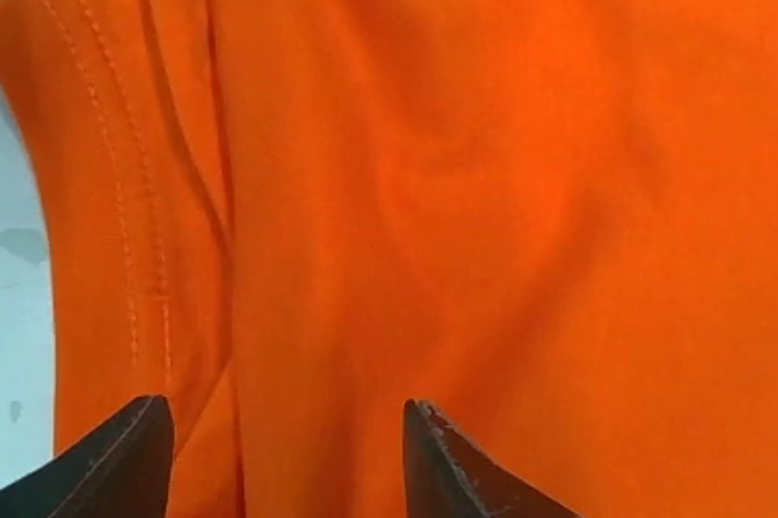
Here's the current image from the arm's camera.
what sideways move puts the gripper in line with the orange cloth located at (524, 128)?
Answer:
Maybe 5.5 centimetres right.
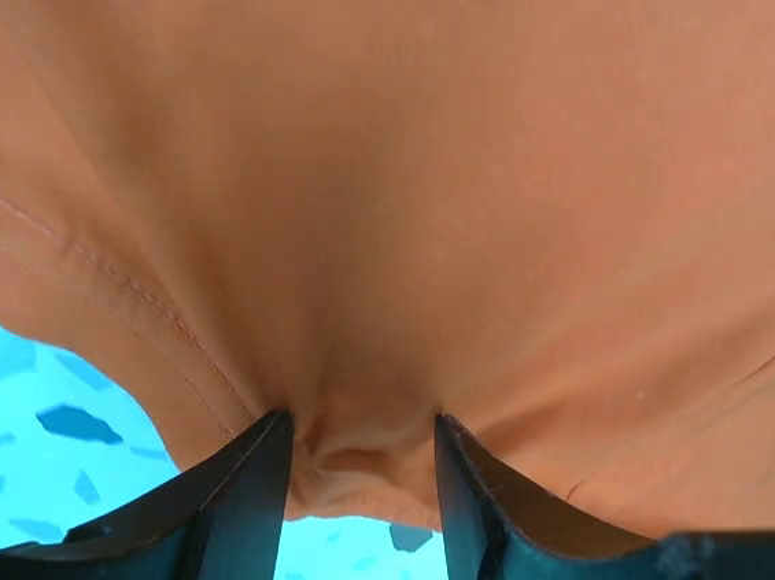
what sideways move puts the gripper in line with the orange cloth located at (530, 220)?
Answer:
Maybe 4.0 centimetres right.
